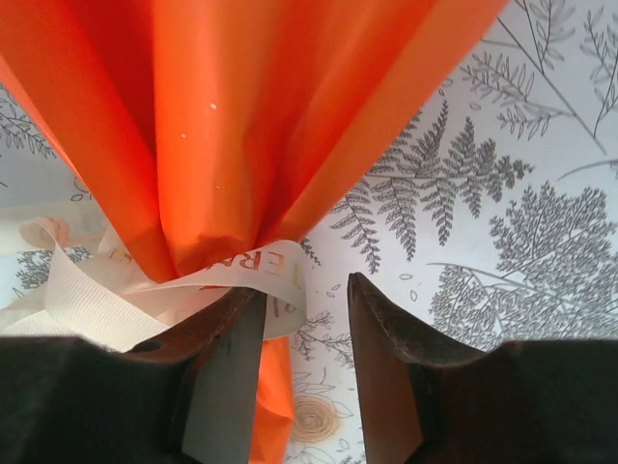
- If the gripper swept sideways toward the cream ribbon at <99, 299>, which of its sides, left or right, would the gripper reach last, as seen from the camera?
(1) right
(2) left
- 2
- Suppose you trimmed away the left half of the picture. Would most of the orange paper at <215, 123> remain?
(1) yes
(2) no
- 2
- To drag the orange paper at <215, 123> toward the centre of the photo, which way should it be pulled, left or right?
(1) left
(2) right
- 2
